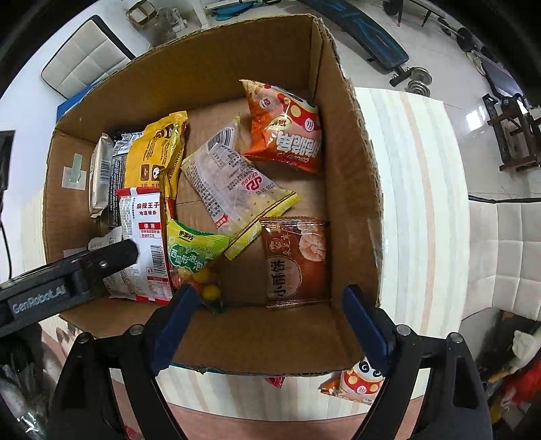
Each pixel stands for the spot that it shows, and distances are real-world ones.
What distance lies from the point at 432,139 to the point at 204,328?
1.275 ft

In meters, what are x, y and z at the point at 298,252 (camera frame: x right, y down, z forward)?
(0.031, 0.029, 0.219)

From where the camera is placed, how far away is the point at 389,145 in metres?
0.234

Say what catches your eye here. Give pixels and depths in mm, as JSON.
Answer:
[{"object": "green candy bag", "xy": [194, 252], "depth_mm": 213}, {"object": "striped table", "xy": [422, 202], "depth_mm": 228}, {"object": "panda-print packet", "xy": [360, 378], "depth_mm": 196}, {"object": "brown shrimp-cake packet", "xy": [298, 260], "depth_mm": 220}, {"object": "orange chip bag", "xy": [287, 135], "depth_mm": 178}]

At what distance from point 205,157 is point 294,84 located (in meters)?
0.145

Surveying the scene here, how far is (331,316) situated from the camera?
195 millimetres

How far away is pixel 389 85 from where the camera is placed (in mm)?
989

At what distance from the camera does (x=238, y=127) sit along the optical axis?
0.719 feet

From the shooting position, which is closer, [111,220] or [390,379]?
[390,379]

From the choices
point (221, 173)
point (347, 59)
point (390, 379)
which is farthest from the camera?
point (347, 59)

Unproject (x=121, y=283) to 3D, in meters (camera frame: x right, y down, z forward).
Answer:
(-0.213, 0.084, 0.241)

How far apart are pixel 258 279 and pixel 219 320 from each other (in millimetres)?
66

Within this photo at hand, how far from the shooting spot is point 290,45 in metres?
0.155

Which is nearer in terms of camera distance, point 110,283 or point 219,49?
point 219,49

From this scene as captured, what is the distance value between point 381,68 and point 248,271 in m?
1.583

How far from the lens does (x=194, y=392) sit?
27.1cm

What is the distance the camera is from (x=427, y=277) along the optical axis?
225mm

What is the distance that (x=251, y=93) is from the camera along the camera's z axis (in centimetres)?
17.8
